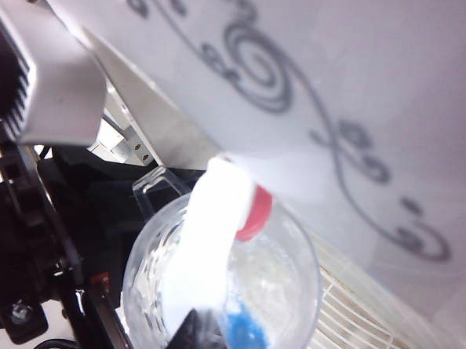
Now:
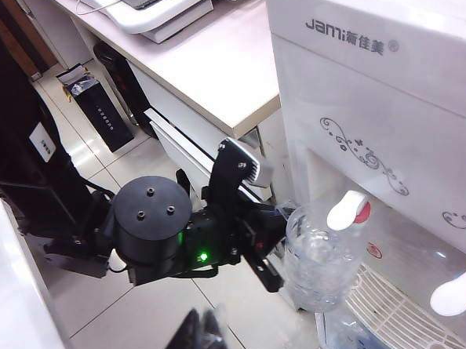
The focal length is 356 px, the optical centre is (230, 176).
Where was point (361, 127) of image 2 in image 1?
out of view
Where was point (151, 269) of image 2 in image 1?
moved
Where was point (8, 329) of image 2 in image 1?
out of view
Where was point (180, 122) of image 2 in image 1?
out of view
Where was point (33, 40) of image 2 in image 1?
out of view
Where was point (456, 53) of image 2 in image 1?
out of view
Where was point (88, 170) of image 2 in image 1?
out of view
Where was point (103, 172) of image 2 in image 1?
out of view
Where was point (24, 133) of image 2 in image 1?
moved
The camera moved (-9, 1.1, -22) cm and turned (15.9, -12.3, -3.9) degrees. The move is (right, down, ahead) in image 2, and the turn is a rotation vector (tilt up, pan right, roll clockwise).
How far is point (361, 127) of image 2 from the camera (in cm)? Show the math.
Same point in image 1: out of view, so can't triangulate
Estimated depth ≈ 25.1 cm
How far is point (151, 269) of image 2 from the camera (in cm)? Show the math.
Same point in image 1: it moved, so can't triangulate
Estimated depth ≈ 30.7 cm
